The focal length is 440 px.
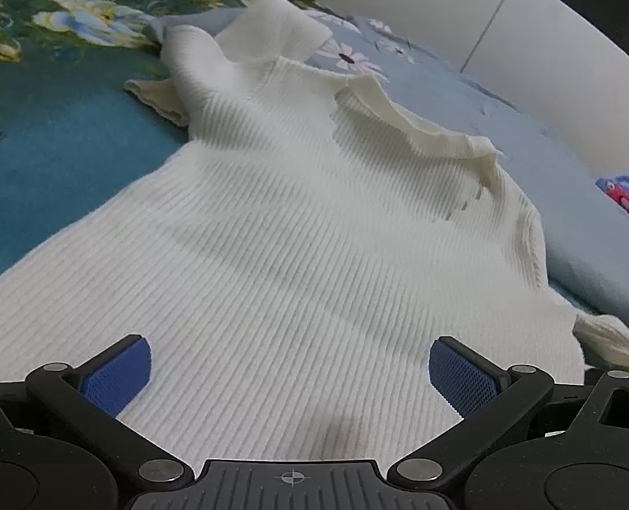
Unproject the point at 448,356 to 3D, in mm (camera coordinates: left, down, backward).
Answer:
(-41, 31, -127)

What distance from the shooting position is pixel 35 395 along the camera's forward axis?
76 millimetres

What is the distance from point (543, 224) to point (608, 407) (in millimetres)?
392

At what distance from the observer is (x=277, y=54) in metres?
0.37

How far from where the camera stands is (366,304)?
23.1cm

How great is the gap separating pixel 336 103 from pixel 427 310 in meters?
0.22

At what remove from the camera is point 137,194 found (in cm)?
20.4

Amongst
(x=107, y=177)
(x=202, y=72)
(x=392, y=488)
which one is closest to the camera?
(x=392, y=488)

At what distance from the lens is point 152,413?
0.429 ft

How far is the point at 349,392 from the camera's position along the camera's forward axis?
180 millimetres

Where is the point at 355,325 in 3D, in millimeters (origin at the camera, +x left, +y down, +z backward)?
(-20, 35, -214)

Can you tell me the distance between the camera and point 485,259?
1.140 feet

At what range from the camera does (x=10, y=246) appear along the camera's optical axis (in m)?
0.15

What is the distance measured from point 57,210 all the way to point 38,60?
21.8cm

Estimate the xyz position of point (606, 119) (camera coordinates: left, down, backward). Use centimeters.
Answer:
(-126.7, -56.9, -150.6)

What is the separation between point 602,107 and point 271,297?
1.91 m

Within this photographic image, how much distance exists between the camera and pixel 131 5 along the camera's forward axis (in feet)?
1.70

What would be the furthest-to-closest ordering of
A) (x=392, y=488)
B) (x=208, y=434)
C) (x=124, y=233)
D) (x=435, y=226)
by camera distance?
(x=435, y=226)
(x=124, y=233)
(x=208, y=434)
(x=392, y=488)

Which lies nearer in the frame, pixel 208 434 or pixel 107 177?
pixel 208 434

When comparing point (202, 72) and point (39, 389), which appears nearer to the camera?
point (39, 389)

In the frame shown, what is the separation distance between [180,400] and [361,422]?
7.4cm

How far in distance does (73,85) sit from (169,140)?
0.10 metres

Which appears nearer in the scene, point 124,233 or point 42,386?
point 42,386
